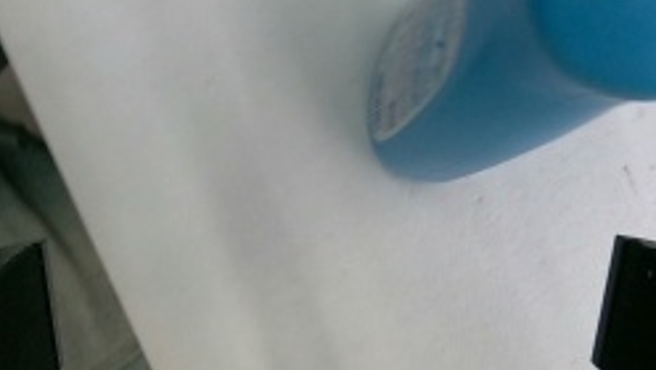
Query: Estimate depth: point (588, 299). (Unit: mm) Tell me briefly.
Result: Roughly 278 millimetres from the viewpoint.
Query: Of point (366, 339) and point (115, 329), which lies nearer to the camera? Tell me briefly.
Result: Point (366, 339) is closer.
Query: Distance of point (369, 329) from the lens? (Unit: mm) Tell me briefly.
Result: About 262 millimetres.
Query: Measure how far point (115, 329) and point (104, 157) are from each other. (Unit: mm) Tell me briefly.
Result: It comes to 117 millimetres.
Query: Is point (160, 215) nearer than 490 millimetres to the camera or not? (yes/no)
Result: Yes
